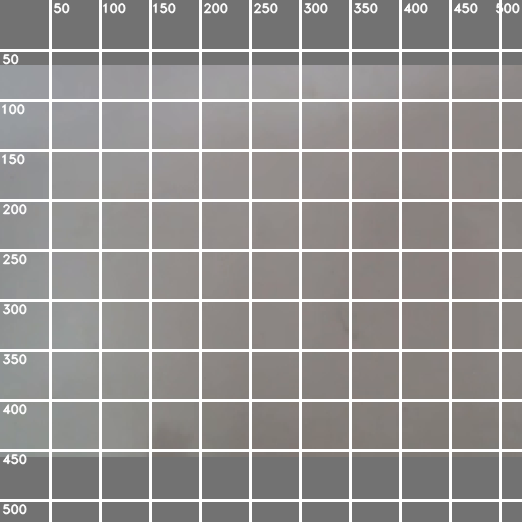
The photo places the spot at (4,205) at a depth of 12.5 centimeters.
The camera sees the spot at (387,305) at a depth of 10.1 centimeters.
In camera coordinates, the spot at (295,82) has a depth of 10.9 centimeters.
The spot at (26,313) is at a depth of 12.2 centimeters.
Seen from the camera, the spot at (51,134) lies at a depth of 12.3 centimeters.
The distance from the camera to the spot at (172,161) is 11.5 centimeters.
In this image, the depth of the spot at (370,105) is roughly 10.4 centimeters.
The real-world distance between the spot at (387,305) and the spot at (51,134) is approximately 8.6 centimeters.
